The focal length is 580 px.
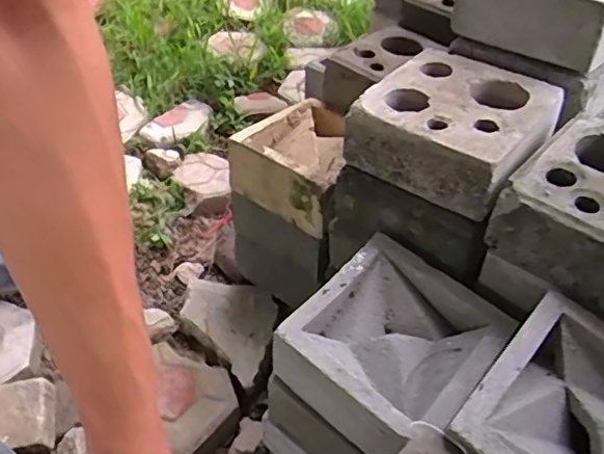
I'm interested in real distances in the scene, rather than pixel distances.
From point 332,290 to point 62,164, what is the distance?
17.53 inches

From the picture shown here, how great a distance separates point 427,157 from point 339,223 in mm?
194

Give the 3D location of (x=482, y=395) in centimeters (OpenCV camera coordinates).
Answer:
(16.2, 15.1, 53.0)

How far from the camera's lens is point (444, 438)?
522 millimetres

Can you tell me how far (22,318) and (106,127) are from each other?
2.844 feet

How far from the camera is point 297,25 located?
1746 millimetres

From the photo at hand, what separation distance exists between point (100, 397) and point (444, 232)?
481 mm

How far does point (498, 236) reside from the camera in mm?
658

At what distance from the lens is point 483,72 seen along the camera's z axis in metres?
0.755

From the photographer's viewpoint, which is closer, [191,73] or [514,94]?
[514,94]

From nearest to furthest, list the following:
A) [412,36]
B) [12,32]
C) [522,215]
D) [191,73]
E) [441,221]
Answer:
[12,32]
[522,215]
[441,221]
[412,36]
[191,73]

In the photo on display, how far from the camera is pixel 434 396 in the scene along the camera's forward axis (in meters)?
0.641

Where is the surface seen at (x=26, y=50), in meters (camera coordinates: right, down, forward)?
(-0.124, -0.079, 0.256)

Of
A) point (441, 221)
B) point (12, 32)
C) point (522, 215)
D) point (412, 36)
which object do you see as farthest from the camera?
point (412, 36)

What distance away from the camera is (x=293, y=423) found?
737mm

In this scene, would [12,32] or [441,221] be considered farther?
[441,221]

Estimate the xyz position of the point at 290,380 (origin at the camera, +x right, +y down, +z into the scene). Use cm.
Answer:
(-1.4, 18.0, 68.9)

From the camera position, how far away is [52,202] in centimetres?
28.2

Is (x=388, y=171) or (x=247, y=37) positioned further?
(x=247, y=37)

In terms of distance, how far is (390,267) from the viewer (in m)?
0.723

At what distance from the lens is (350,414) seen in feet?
2.070

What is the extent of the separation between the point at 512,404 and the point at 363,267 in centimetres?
24.8

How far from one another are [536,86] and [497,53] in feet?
0.301
